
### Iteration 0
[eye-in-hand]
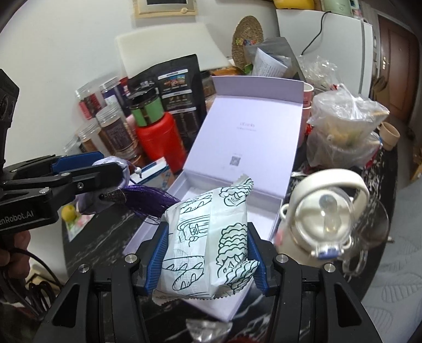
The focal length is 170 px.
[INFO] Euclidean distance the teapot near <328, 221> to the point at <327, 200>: 2cm

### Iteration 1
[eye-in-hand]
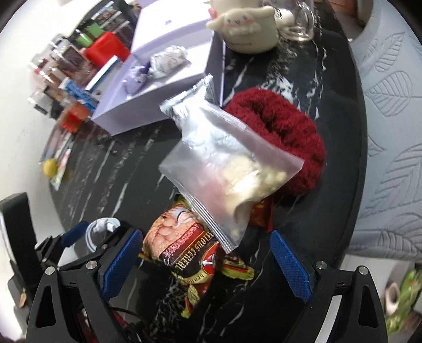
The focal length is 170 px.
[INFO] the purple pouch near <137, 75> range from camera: 27cm
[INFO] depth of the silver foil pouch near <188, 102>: 15cm

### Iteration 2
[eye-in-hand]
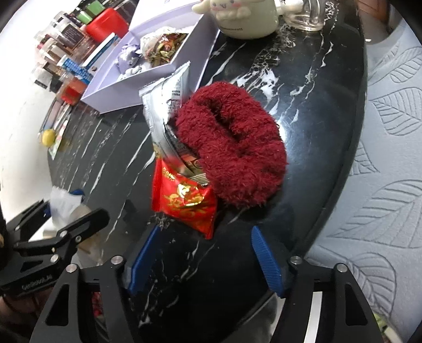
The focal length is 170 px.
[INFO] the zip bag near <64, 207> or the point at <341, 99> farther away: The point at <341, 99>
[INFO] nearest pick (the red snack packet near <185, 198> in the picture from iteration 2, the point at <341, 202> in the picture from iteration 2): The red snack packet near <185, 198> in the picture from iteration 2
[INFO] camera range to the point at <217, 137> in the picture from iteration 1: 12cm
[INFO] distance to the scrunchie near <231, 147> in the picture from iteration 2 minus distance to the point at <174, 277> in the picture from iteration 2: -3cm
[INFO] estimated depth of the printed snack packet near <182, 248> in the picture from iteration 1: 10cm
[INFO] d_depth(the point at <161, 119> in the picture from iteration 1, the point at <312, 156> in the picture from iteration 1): 13cm
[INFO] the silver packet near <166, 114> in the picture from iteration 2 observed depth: 13cm
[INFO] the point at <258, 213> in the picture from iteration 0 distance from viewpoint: 32cm
